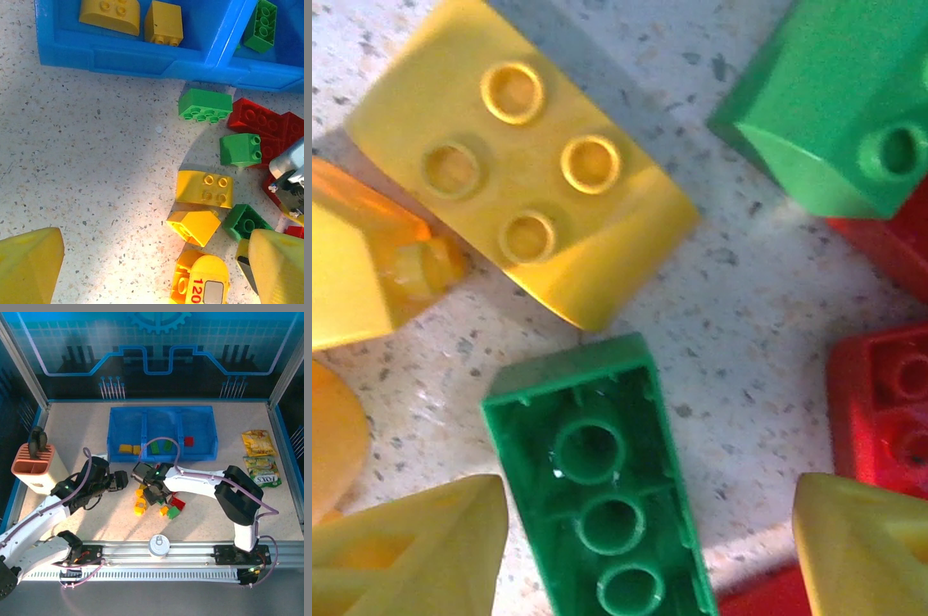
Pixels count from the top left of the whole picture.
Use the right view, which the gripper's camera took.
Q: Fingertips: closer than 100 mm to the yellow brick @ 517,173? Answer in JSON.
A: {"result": true}
